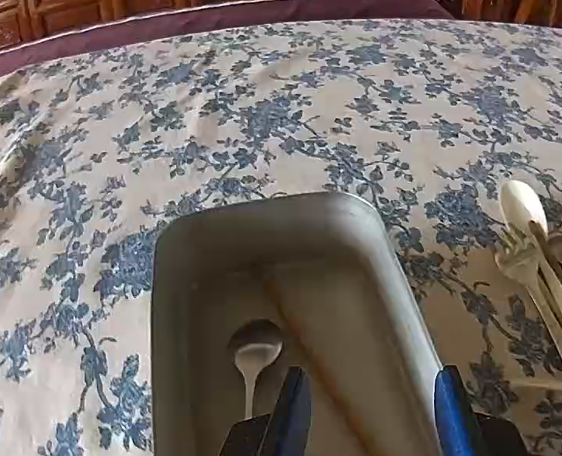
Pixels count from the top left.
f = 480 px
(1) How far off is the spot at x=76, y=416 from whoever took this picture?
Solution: About 0.235 m
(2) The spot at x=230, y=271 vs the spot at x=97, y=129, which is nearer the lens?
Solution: The spot at x=230, y=271
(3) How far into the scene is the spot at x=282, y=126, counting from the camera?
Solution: About 0.435 m
